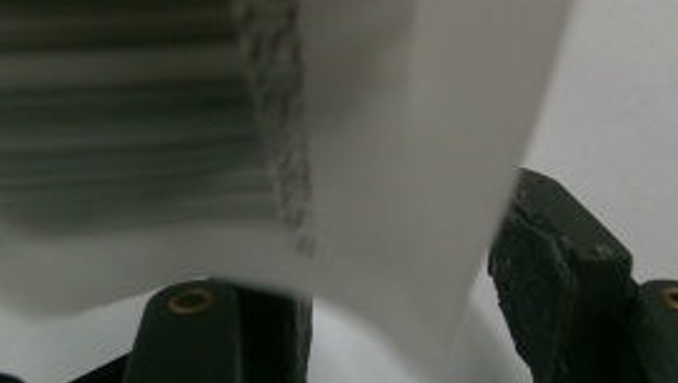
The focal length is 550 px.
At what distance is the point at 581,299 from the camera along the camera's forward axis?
6.9cm

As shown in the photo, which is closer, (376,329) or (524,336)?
(524,336)

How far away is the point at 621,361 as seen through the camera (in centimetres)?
6.9

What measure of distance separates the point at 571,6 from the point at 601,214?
3.36 inches

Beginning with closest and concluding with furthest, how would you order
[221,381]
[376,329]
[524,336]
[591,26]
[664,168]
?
[221,381]
[524,336]
[376,329]
[664,168]
[591,26]

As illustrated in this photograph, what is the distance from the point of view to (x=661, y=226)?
129mm

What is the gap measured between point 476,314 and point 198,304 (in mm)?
63

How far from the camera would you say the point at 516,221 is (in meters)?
0.085

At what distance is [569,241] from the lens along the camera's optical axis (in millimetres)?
71

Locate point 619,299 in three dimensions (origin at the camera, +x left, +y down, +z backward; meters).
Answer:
(-0.036, 0.014, -0.069)

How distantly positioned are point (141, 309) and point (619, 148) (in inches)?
5.30

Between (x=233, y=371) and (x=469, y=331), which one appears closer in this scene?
(x=233, y=371)

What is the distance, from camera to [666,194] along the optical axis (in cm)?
13.4

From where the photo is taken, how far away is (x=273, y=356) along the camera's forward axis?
0.244ft

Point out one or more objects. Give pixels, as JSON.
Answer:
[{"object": "barcode", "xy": [106, 123]}]

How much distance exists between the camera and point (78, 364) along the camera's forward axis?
0.138 meters

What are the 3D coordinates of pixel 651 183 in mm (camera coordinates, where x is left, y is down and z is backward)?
(-81, -2, -137)

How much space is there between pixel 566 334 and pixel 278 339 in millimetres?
38
